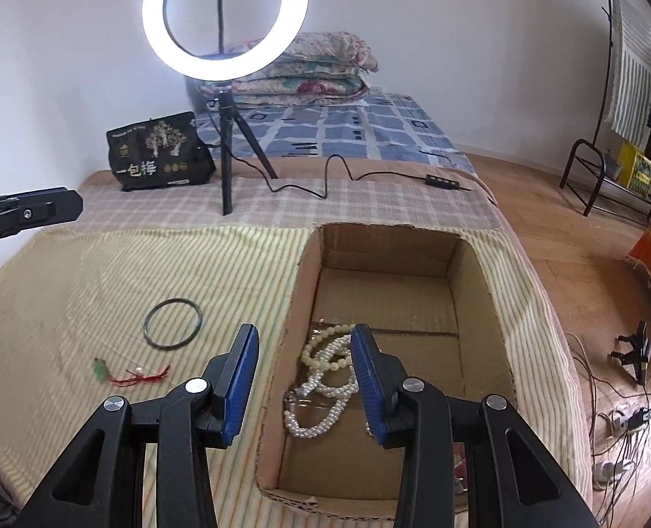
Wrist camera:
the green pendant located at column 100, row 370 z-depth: 22.0 cm
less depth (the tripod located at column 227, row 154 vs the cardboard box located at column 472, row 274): The cardboard box
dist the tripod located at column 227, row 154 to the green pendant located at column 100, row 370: 35.9 cm
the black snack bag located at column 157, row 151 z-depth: 46.0 cm
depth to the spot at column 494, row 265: 33.6 cm
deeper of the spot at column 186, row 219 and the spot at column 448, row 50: The spot at column 448, row 50
